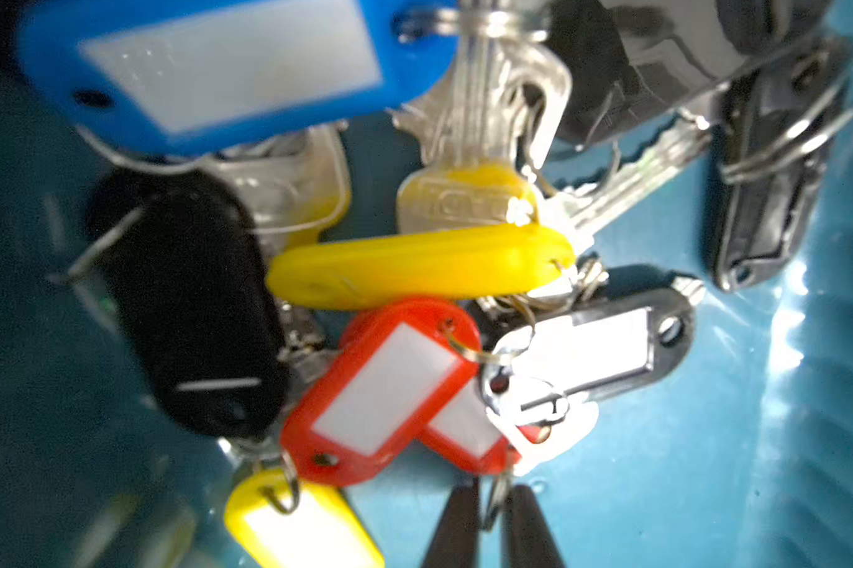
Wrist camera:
If a fog effect that thickens with distance were added to this image, which of the blue tag @ [197, 55] or the small yellow-tagged key @ [313, 547] would look more washed out?
1) the small yellow-tagged key
2) the blue tag
=> 1)
Suppose the blue tag @ [197, 55] got nudged directly away from the red-tagged key @ [396, 376]. Would it move to the right or left in the image?
1) right
2) left
=> 2)
If you crop this photo from the top edge downward, is the red-tagged key @ [396, 376] the last of the two to be cut away, compared with the small yellow-tagged key @ [313, 547]?
1) yes
2) no
=> 2)
Which side of the image is free of the blue tag @ [197, 55], right or left?
1) left
2) right
=> 2)
Of the blue tag @ [197, 55] and the red-tagged key @ [396, 376], is the red-tagged key @ [396, 376] the one that isn't nearer the camera?
1) no
2) yes
=> 2)
Printing this photo line by line beginning at the top, would the small yellow-tagged key @ [313, 547] start printing earlier than the blue tag @ [197, 55]?
1) no
2) yes
=> 1)
